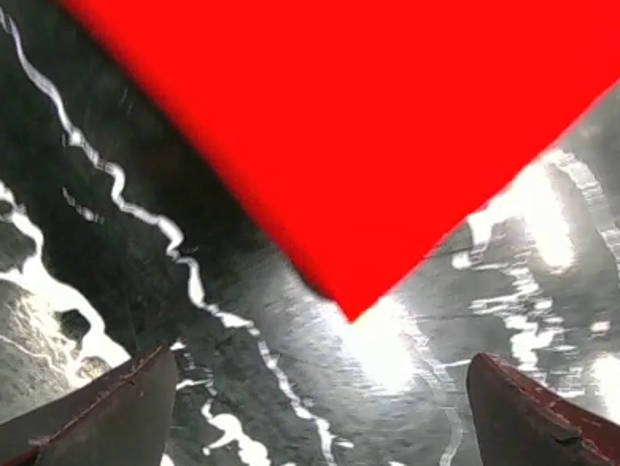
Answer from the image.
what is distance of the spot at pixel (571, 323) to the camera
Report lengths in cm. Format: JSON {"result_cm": 24.9}
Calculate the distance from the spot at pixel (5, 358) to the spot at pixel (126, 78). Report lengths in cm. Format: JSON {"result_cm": 9.3}
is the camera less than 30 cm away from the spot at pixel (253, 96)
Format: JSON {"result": true}
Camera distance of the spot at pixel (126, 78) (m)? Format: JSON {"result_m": 0.187}
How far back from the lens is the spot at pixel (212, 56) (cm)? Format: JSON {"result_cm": 17.7}
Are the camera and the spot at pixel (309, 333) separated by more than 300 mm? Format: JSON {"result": false}
